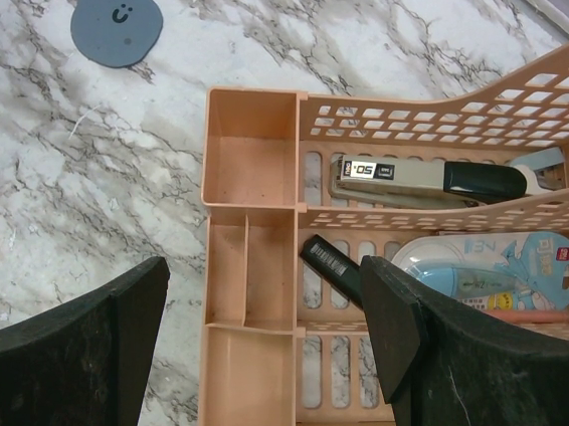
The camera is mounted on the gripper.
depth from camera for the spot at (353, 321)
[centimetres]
Depth: 33.5 centimetres.
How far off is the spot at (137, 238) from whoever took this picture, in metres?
Looks like 0.335 metres.
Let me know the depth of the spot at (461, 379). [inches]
Depth: 2.8 inches.
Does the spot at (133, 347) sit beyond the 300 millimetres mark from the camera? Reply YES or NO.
NO.
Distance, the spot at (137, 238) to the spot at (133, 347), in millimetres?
About 240 millimetres.
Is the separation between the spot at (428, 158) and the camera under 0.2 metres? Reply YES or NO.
NO.
